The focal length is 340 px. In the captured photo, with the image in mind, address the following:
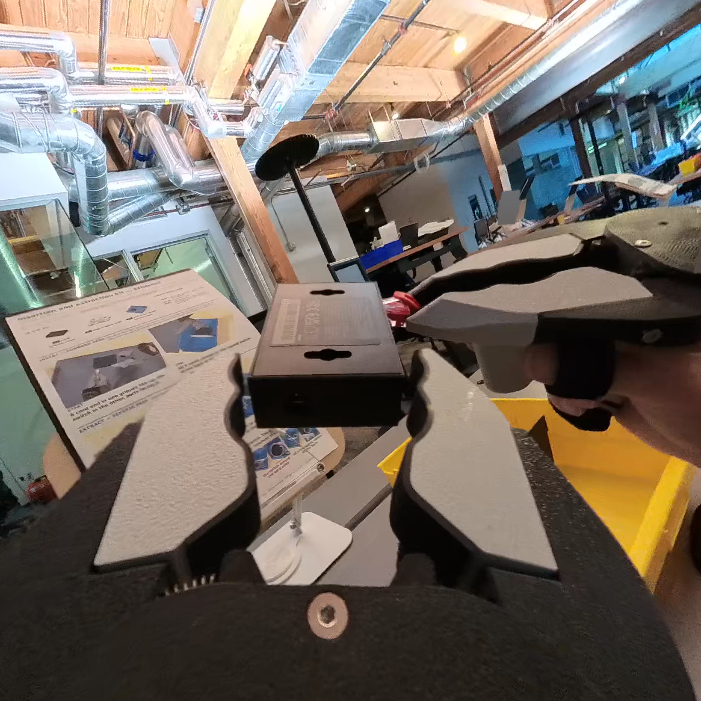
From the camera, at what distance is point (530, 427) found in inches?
20.81

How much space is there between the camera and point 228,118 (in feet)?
10.600

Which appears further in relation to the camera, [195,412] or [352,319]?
[352,319]

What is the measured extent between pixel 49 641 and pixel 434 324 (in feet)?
0.499

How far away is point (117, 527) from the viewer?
0.060 m

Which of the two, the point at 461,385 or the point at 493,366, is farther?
the point at 493,366

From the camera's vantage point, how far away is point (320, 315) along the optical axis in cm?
14.9

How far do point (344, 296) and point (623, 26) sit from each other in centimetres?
662.8

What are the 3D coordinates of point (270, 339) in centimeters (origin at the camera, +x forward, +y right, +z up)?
(13.1, -3.1, 0.4)

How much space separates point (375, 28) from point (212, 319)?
4.544 meters

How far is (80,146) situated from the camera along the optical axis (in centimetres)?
225.7

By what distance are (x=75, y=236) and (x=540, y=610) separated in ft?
10.172

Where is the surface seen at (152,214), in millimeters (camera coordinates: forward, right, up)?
(3792, -2179, 1472)

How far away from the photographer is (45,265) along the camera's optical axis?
4051 millimetres

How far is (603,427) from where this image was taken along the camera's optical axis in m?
0.208

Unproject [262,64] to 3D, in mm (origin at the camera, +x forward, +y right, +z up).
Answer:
(2683, -658, 2096)

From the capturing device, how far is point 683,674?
4.7 cm

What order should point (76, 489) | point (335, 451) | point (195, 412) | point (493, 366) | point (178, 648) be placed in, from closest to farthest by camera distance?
point (178, 648)
point (76, 489)
point (195, 412)
point (493, 366)
point (335, 451)

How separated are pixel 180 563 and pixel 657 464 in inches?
21.32

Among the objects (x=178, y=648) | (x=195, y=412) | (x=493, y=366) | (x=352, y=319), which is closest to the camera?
(x=178, y=648)

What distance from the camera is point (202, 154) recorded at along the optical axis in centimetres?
358.1

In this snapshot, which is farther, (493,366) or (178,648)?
(493,366)

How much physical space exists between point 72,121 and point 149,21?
1.140 meters
